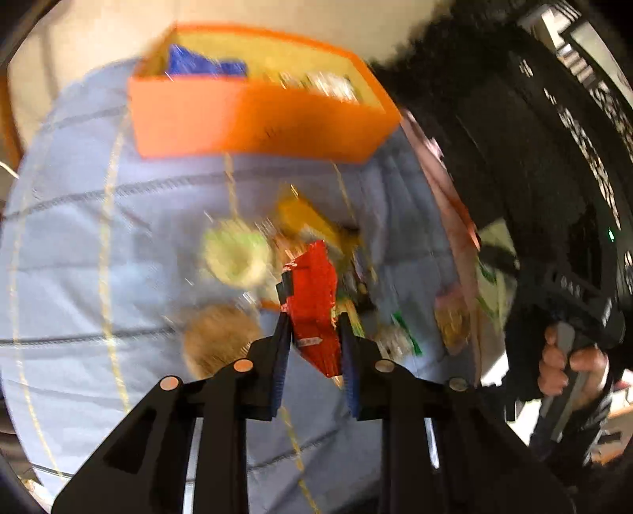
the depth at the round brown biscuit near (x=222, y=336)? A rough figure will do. Approximately 20 cm.
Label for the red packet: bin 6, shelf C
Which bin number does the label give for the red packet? Bin 6
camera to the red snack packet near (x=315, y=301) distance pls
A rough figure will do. Roughly 11 cm from the viewpoint.
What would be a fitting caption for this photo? A gripper picks up a red packet from a pile of wrapped snacks.
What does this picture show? A black gripper holds a red packet above a cloth-covered surface with assorted wrapped items and an open box, while a person in dark clothing holds a black device at the right.
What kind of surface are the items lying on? They are lying on a blue-grey quilted cloth with dark and yellow lines.
